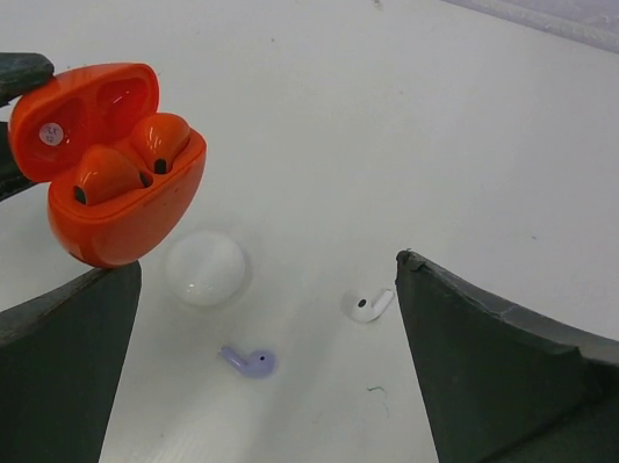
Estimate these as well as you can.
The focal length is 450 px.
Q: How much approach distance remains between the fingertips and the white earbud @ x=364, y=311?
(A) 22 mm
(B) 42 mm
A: (B) 42 mm
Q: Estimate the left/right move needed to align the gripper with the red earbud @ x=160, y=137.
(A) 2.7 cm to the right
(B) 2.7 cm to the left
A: (B) 2.7 cm to the left
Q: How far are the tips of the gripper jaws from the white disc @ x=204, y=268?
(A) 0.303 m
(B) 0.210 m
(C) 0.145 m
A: (C) 0.145 m
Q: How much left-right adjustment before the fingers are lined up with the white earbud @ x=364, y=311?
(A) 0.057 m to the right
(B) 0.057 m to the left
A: (A) 0.057 m to the right
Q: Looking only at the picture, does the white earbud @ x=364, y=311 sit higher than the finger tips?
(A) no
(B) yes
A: (A) no
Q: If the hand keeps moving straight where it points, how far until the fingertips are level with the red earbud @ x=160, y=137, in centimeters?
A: 0.7 cm.
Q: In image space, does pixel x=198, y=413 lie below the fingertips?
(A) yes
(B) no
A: (A) yes
